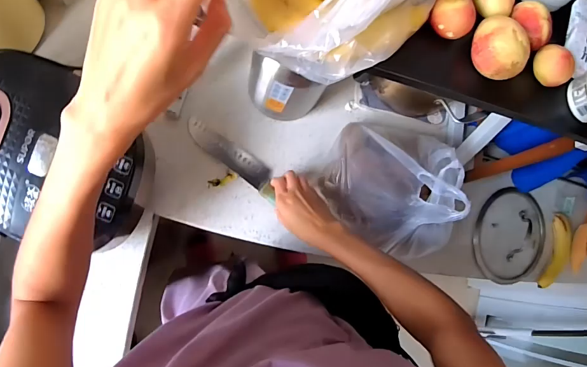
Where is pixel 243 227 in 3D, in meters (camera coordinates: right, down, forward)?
(-0.086, 0.078, 0.685)

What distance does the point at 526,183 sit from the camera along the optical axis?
732 mm

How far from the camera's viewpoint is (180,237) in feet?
4.192

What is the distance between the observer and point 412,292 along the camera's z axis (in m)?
0.452

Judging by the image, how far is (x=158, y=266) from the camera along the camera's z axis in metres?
1.284

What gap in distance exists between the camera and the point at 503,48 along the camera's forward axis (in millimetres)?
305

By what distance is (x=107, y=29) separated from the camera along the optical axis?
0.615 feet

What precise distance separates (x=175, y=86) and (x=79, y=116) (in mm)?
67

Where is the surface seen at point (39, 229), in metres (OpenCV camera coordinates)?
(-0.191, 0.044, 0.252)

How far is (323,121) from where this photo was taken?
73.4 centimetres

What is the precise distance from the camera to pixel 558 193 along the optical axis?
2.622 ft

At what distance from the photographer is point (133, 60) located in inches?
7.36

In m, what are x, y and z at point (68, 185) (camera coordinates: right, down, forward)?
(-0.152, 0.008, 0.235)
